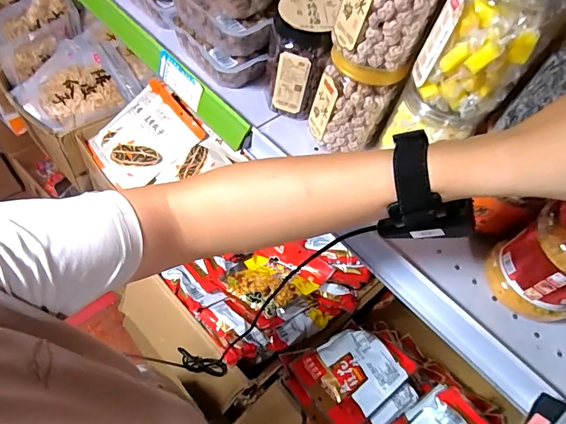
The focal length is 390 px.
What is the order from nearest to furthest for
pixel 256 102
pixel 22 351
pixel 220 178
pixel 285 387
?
pixel 22 351, pixel 220 178, pixel 256 102, pixel 285 387

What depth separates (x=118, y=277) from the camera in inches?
11.83

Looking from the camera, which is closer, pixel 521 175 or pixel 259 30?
pixel 521 175

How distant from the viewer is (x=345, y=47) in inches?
16.83

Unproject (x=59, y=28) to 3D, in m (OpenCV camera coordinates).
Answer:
(-0.618, -0.502, 1.050)

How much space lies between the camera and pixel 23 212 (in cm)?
27.1

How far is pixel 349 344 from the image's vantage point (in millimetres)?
739

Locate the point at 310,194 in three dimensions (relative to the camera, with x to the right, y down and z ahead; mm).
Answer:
(19, -11, 309)

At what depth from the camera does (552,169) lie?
0.856 ft

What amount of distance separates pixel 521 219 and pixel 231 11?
0.404 m

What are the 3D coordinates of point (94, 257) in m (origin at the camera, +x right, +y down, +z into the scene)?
(-0.143, 0.035, 0.276)

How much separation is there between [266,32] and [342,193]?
1.016 feet

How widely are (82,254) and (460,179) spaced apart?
0.880 ft

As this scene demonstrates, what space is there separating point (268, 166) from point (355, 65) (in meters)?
0.180

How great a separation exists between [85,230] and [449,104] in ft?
1.148

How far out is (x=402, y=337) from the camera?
3.270 ft

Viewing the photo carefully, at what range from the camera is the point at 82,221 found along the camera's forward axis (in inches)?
11.03

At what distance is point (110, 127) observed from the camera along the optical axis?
0.911 m

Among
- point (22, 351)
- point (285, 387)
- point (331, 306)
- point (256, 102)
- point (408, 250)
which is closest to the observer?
point (22, 351)

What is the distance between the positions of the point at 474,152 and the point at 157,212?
0.766ft

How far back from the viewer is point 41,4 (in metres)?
0.995

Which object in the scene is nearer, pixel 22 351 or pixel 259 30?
pixel 22 351

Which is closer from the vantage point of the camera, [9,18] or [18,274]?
[18,274]
